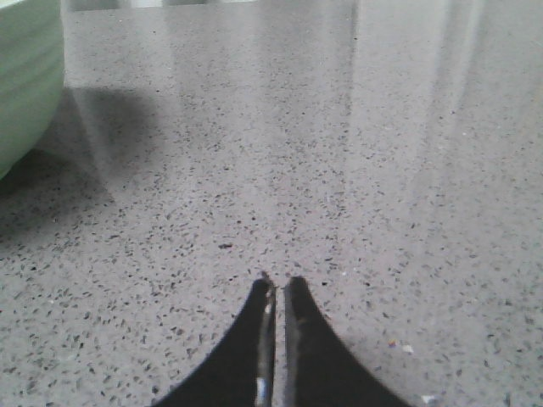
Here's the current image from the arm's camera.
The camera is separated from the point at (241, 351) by 77mm.
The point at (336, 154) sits 256mm from the camera.
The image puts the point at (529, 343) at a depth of 149mm.
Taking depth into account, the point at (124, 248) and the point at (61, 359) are 57mm apart.
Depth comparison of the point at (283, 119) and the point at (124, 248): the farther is the point at (283, 119).
